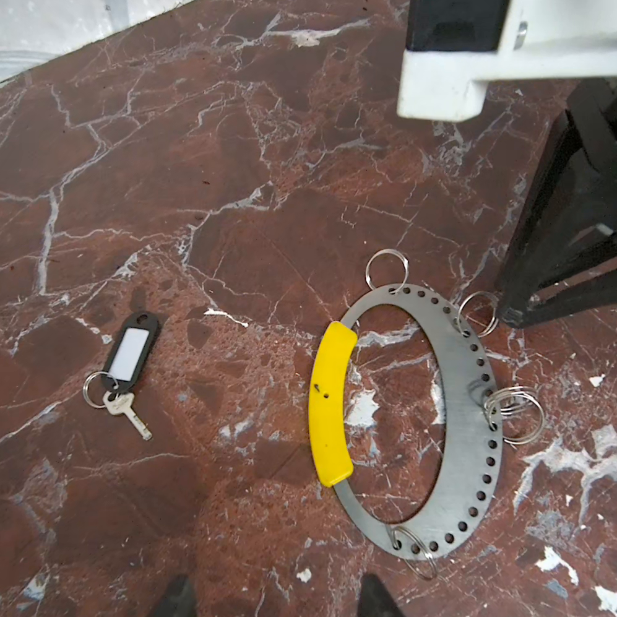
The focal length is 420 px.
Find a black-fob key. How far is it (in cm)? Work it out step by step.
Pixel: (142, 327)
Endpoints: (113, 391), (148, 312)
Span in pixels = √((148 - 113)² + (391 - 312)²) = 86 px
Physical span ≈ 4.8 cm
Depth = focal length × physical span / span in pixels = 420 × 4.8 / 86 = 23.4 cm
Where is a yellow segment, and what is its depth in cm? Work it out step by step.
Pixel: (328, 435)
Endpoints: (329, 486), (334, 322)
Span in pixels = √((334 - 329)² + (486 - 322)²) = 164 px
Physical span ≈ 8.2 cm
Depth = focal length × physical span / span in pixels = 420 × 8.2 / 164 = 21.0 cm
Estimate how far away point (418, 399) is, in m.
0.215
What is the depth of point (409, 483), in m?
0.199
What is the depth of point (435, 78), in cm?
14.3
